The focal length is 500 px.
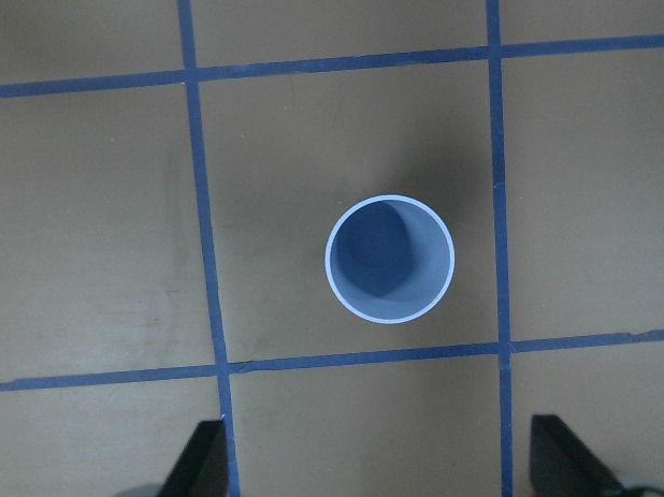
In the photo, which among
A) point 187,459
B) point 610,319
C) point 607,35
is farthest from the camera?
point 610,319

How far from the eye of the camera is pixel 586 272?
0.406 m

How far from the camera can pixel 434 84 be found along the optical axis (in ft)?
1.267

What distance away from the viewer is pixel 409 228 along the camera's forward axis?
1.282 feet

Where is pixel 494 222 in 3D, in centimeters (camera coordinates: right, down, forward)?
(13.1, -2.1, 40.1)

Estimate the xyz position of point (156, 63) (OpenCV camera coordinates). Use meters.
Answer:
(-0.135, -0.142, 0.385)

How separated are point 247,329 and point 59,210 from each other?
0.579 ft

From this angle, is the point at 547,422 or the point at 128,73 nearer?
the point at 547,422

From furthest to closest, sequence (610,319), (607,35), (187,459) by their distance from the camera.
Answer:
(610,319) > (607,35) > (187,459)

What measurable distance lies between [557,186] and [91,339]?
39.8 centimetres

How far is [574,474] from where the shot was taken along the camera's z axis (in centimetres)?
11.7

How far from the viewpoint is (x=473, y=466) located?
429mm

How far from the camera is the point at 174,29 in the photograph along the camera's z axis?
38.1 centimetres

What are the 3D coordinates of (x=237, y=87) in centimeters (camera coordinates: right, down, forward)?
(-7.2, -12.4, 38.7)

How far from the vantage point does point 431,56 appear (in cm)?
38.3

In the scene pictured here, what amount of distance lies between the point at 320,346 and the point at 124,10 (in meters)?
0.303

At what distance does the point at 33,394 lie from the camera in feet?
1.379

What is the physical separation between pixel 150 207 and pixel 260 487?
0.255 meters

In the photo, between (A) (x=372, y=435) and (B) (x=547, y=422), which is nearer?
(B) (x=547, y=422)

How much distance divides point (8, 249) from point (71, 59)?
6.27 inches

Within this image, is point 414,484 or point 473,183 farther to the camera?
point 414,484

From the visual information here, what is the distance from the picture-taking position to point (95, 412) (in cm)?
42.3

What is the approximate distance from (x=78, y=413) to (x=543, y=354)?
0.393 metres
